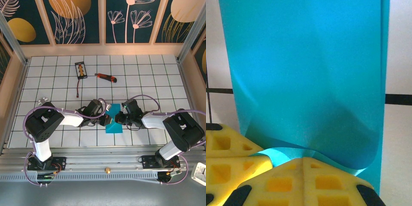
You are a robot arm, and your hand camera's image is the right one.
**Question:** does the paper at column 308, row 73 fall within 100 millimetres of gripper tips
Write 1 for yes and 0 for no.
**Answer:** 1

